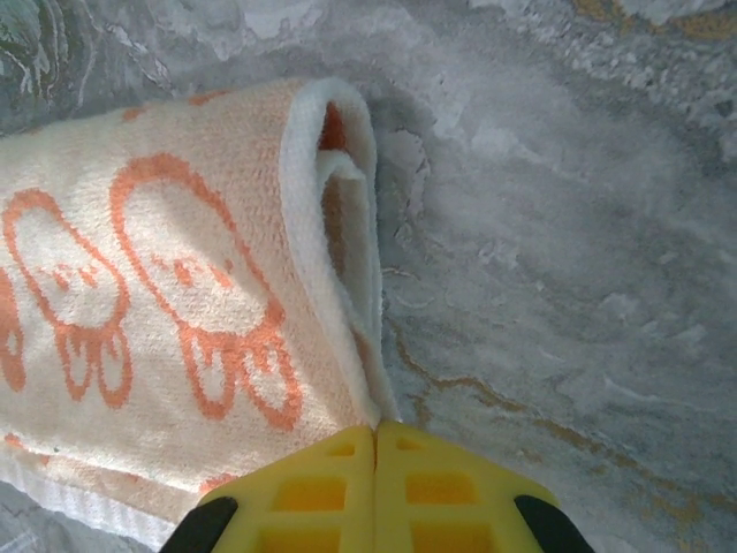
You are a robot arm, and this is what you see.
Query: How far away from the viewer does the spot at pixel 415,334 sit? Answer in a sentence.
Result: As far as I can tell, the spot at pixel 415,334 is 9.9cm from the camera.
Query: Which is nearer to us in this shot, the spot at pixel 438,427 or the spot at pixel 669,209? Answer in a sentence.
Result: Between the spot at pixel 438,427 and the spot at pixel 669,209, the lens is nearest to the spot at pixel 669,209.
Query: What distance separates the spot at pixel 518,368 from the camera? Answer in a sentence.
Result: The distance between the lens and the spot at pixel 518,368 is 9.0cm.
Query: Give the depth of the spot at pixel 153,532 relative to the camera. Answer in a sentence.
Result: The spot at pixel 153,532 appears at a camera distance of 15.2cm.
Query: How far is the spot at pixel 349,308 from where the picture was taken? Answer in a sentence.
Result: Along the camera's viewing axis, the spot at pixel 349,308 is 8.9cm out.
Query: What's the distance from my viewpoint to the spot at pixel 232,410? Answer in a sentence.
Result: From the viewpoint of this photo, the spot at pixel 232,410 is 11.2cm away.
